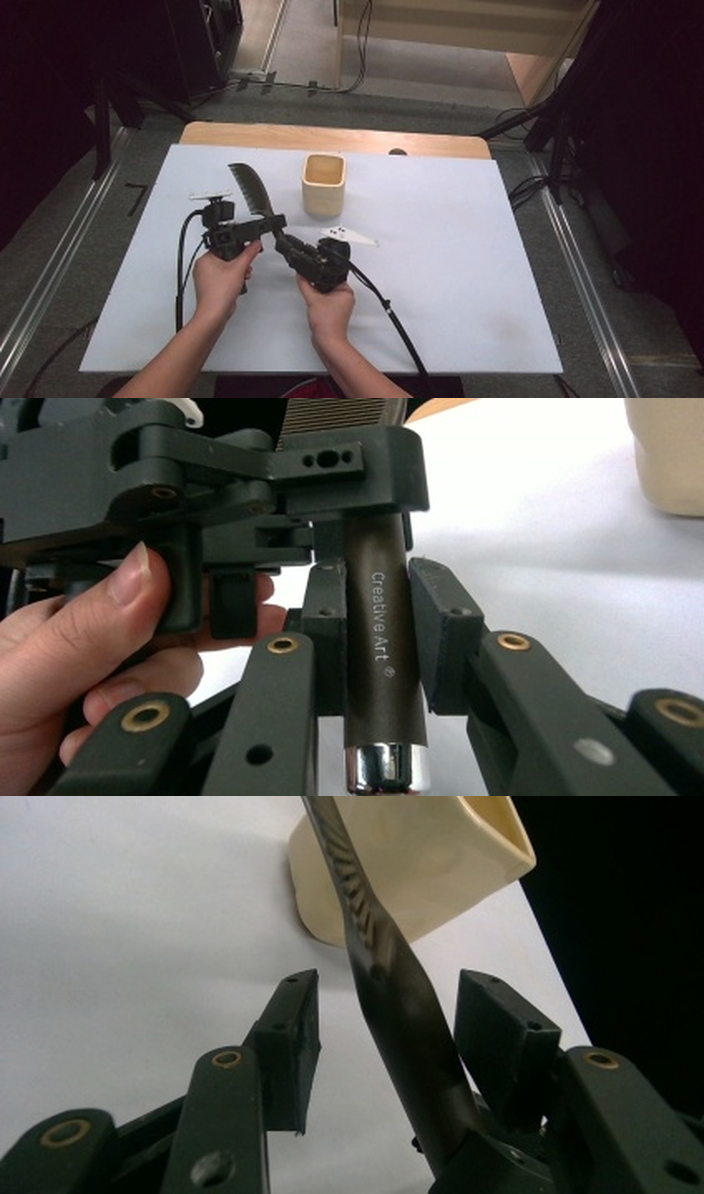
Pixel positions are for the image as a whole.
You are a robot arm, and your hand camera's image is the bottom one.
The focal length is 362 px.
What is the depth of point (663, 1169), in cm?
4.7
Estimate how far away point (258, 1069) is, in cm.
7.0
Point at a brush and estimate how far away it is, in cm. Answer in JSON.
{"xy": [399, 1020], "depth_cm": 8.8}
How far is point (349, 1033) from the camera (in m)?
0.209
